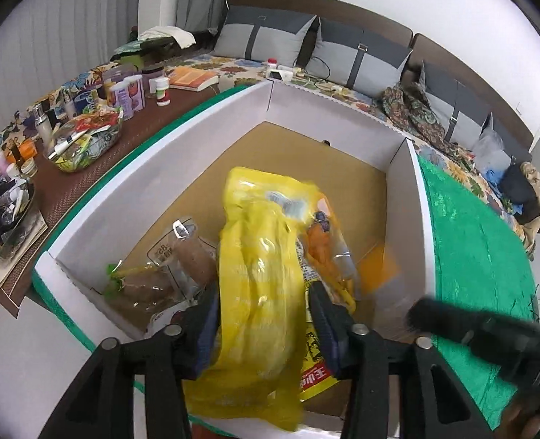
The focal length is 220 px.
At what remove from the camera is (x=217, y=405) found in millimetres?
79

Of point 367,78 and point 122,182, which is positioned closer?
point 122,182

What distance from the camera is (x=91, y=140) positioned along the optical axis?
383mm

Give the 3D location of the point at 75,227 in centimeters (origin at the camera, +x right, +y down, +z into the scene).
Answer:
(-16.0, 0.5, 13.3)

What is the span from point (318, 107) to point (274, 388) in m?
0.448

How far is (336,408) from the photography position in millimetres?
158

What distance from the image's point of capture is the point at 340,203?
341 millimetres

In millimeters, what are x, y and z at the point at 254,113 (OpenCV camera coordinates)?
(-28, -206, 399)

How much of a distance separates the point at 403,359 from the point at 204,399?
91 millimetres

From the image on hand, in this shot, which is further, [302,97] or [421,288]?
[302,97]

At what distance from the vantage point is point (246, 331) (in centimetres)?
10.1

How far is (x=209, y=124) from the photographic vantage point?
0.277 meters

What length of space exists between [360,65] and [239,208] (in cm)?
130.1

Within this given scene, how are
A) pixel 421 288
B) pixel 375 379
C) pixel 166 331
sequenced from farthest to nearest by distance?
1. pixel 421 288
2. pixel 166 331
3. pixel 375 379

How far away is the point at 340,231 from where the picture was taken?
11.52 inches

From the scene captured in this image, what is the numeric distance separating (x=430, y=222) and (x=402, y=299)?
0.320 ft

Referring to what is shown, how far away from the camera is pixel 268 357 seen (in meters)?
0.095
